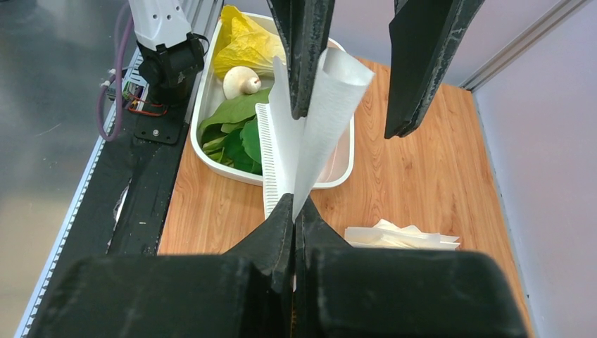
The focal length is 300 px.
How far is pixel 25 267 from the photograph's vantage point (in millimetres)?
390

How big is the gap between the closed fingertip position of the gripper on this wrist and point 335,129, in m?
0.066

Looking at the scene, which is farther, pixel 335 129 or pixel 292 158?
pixel 292 158

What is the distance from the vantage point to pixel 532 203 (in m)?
0.655

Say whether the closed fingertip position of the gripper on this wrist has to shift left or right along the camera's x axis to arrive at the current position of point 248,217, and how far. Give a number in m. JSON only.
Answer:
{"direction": "left", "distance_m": 0.073}

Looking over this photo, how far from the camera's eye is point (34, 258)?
397 mm

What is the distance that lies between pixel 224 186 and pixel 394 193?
1.122 feet

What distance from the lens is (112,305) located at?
31 millimetres

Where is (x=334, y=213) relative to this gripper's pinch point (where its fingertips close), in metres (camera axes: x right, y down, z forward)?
(0.078, 0.068, 0.412)

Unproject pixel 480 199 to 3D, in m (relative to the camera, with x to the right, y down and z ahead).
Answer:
(0.425, 0.074, 0.689)

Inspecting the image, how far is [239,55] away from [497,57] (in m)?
0.690

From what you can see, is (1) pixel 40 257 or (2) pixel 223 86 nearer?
(1) pixel 40 257

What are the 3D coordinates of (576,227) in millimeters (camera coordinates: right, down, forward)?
(535, 115, 569)

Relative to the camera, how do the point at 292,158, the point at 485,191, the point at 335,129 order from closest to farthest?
the point at 335,129, the point at 292,158, the point at 485,191

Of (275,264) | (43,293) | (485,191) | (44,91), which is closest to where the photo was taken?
(275,264)

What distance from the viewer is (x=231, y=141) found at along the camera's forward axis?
0.470 metres

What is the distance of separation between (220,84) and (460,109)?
629 mm

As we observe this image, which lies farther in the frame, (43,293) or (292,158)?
(43,293)

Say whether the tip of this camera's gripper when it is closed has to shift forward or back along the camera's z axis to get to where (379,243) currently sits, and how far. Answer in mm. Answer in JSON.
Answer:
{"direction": "forward", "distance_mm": 287}

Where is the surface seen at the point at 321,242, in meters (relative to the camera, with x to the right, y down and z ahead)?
(0.007, 0.022, 0.087)

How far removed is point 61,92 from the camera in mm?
500

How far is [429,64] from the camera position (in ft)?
0.335

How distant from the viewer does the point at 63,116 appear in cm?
48.5

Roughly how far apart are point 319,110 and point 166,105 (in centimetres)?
50.7

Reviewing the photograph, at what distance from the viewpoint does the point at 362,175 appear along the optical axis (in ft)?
2.029

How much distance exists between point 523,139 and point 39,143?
95.9cm

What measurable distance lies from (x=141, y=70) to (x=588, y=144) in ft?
2.684
